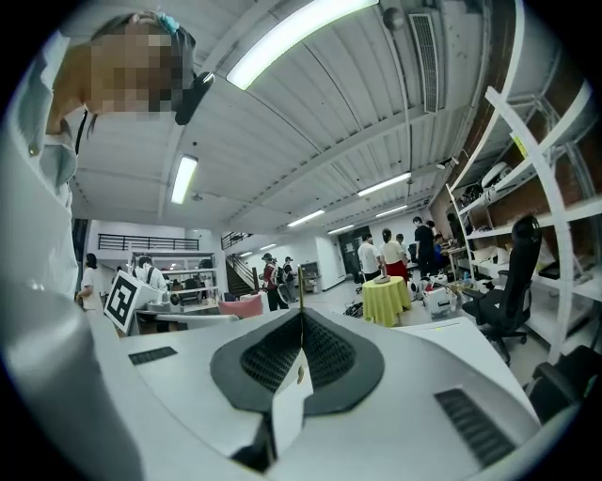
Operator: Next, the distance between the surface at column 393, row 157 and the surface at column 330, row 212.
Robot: approximately 8.7 ft
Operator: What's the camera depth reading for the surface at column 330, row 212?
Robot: approximately 15.6 ft
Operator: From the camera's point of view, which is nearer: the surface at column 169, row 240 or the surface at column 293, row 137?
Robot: the surface at column 293, row 137
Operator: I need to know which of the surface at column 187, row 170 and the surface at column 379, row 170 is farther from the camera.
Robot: the surface at column 379, row 170
